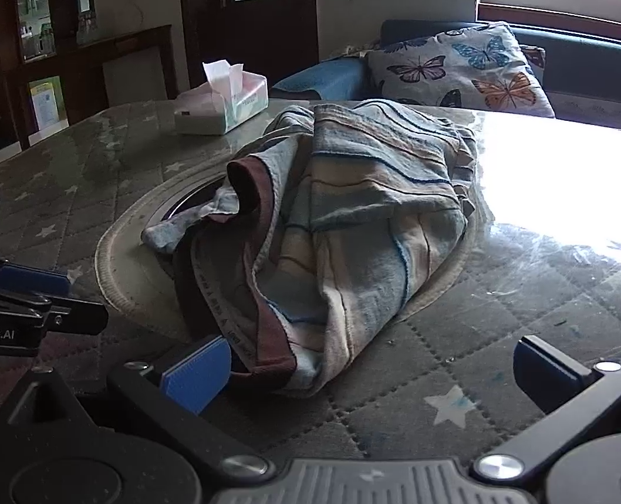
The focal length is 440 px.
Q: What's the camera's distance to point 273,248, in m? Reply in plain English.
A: The range from the camera to point 273,248 is 0.267 meters.
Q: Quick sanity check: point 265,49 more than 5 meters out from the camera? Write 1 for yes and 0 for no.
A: 0
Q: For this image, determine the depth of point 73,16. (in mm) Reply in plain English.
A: From the viewpoint of this photo, point 73,16 is 2684 millimeters away.
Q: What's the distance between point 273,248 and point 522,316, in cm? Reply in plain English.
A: The distance from point 273,248 to point 522,316 is 15.3 centimeters.
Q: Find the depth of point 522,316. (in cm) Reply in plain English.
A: The estimated depth of point 522,316 from the camera is 22.4 centimeters.
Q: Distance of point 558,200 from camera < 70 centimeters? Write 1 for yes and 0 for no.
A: 1
